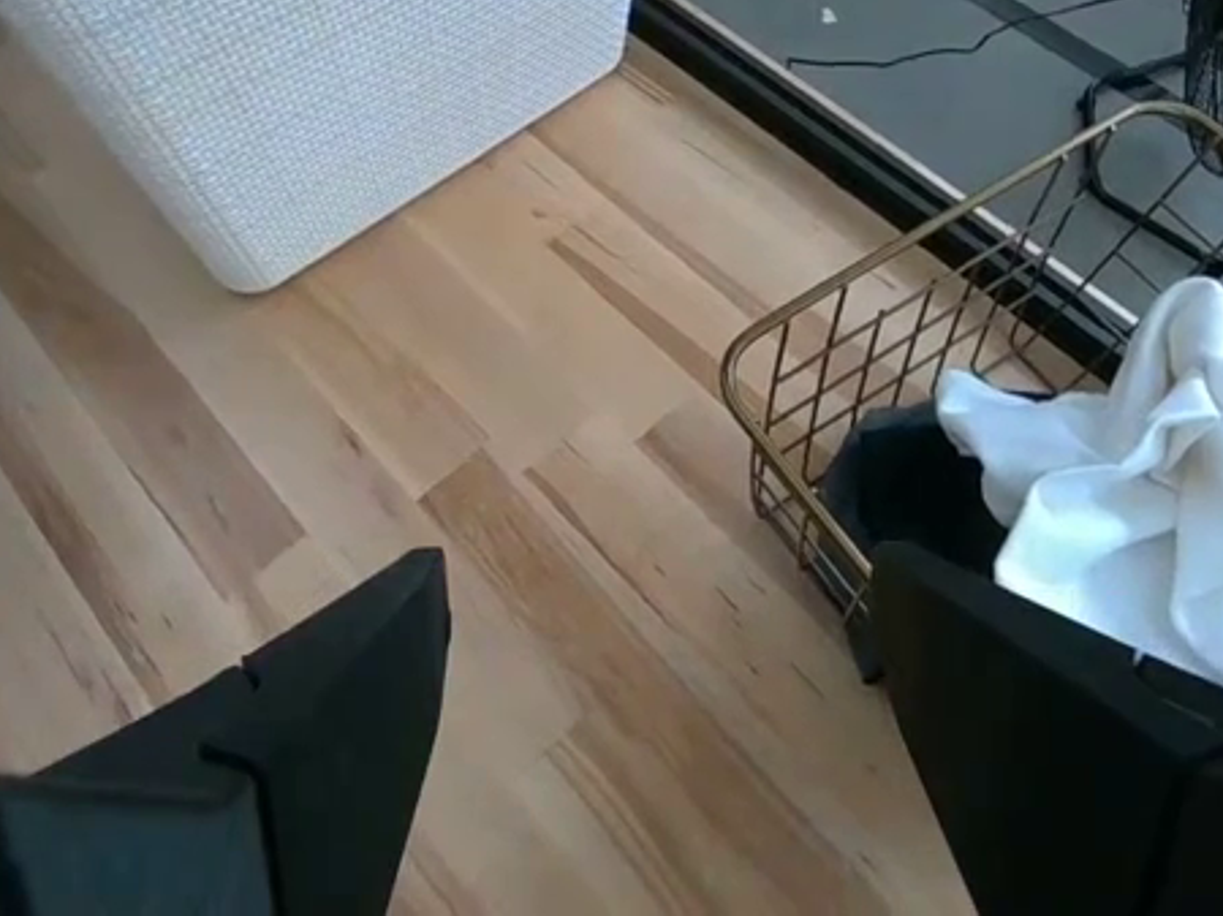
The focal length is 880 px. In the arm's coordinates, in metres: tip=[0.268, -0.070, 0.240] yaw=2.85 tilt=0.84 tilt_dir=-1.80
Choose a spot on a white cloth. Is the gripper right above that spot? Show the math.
White cloth: at (1216, 504)
Where the gripper would land: (665, 784)
Offset right in the image ≈ 0.167 m
Offset up in the image ≈ 0.066 m
Image right, in the arm's axes = (cos(yaw), sin(yaw)) = (cos(2.85), sin(2.85)) = (-0.958, 0.287)
Image up, in the arm's axes = (-sin(yaw), cos(yaw)) = (-0.287, -0.958)
Move = offset right · image right + offset up · image up = 0.167 · (-0.958, 0.287) + 0.066 · (-0.287, -0.958) = (-0.179, -0.015) m
Goal = tip + move = (0.268, -0.070) + (-0.179, -0.015) = (0.089, -0.085) m
Length of the move = √((-0.179)² + (-0.015)²) = 0.180 m
Lined up (within 0.02 m)? 0.180 ≥ 0.02, so no
